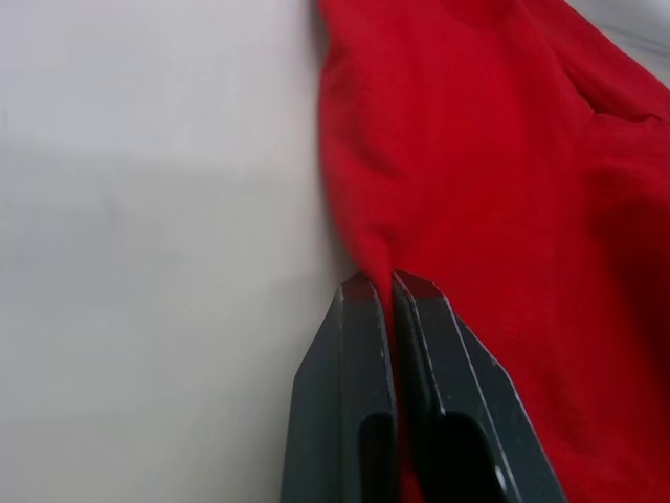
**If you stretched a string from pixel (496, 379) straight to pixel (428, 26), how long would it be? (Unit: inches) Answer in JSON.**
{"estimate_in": 6}

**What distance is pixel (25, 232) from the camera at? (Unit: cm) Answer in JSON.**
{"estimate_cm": 9}

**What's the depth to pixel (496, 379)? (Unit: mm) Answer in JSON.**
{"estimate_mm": 62}

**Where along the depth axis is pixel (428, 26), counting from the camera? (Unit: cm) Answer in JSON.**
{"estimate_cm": 16}

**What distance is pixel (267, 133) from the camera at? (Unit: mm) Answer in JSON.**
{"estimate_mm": 120}

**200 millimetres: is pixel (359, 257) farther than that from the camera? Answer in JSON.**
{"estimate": false}

